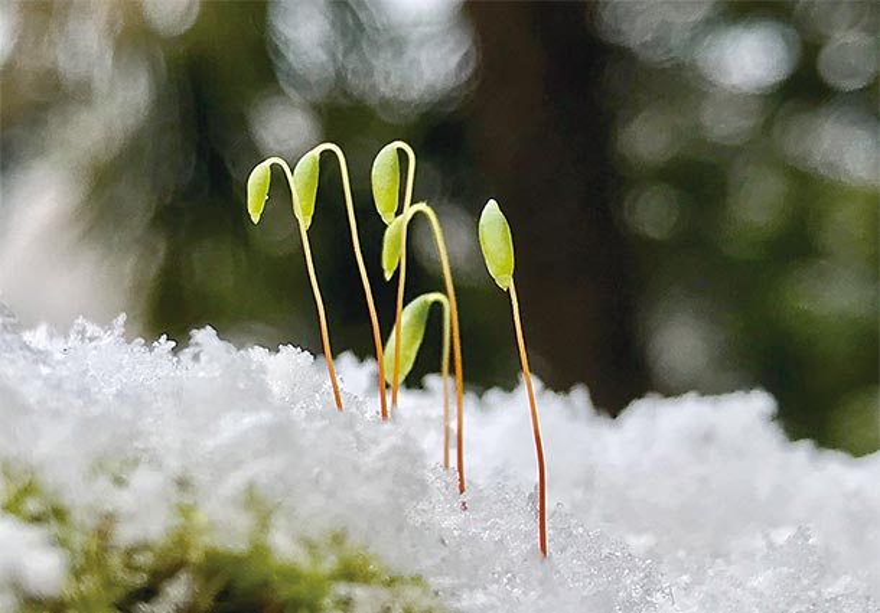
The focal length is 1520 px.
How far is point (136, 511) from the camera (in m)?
0.04
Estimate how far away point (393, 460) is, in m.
0.05
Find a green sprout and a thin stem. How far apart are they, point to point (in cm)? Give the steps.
Green sprout: at (504, 279), depth ~ 5.7 cm
Thin stem: at (453, 329), depth ~ 6.1 cm
Difference in the image plane ~ 0.3 cm
Depth difference = 6.1 - 5.7 = 0.4 cm
Straight-line distance = sqrt(difference in the image plane**2 + depth difference**2) = sqrt(0.3**2 + 0.4**2) = 0.5 cm
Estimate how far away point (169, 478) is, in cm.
4.6
